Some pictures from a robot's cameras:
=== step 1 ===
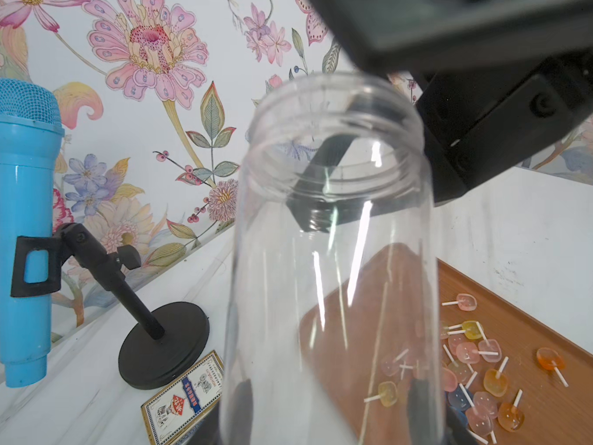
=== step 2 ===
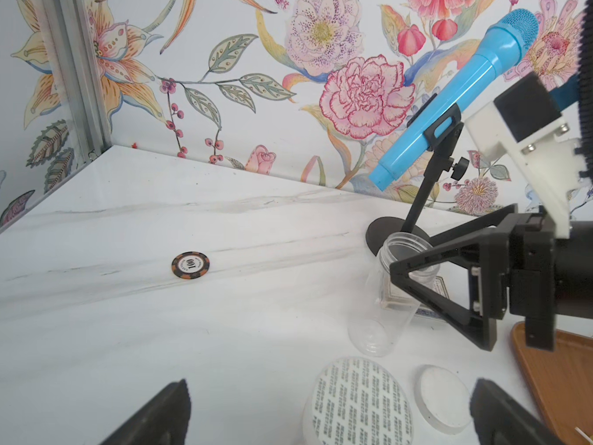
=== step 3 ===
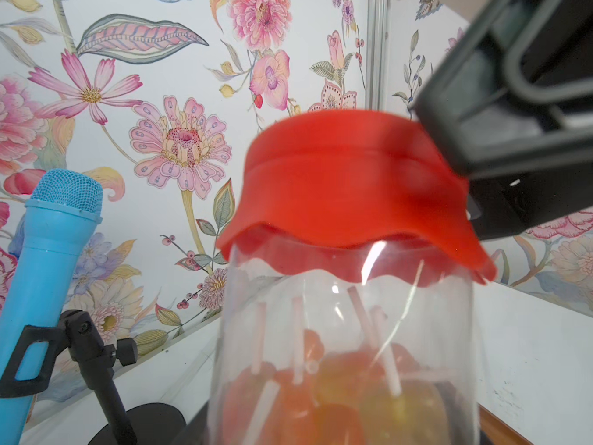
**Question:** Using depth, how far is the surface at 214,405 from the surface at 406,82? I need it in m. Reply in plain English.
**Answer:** The distance is about 0.767 metres.

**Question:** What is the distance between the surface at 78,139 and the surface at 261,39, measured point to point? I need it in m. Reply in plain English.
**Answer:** Around 0.319 metres, point to point.

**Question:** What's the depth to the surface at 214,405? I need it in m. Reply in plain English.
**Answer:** About 0.090 metres from the camera.

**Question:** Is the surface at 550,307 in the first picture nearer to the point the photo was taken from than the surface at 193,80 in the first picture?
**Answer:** Yes.

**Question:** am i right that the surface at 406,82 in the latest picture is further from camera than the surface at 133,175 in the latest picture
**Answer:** Yes.

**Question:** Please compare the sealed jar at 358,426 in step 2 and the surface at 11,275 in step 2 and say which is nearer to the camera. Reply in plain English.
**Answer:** The sealed jar at 358,426 in step 2, it seems.

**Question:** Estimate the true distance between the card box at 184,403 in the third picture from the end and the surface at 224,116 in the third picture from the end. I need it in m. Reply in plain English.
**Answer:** Roughly 0.423 metres.

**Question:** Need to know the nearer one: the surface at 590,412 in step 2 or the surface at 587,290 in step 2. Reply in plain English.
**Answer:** The surface at 587,290 in step 2 is closer.

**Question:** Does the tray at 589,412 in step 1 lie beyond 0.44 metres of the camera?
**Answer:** No.

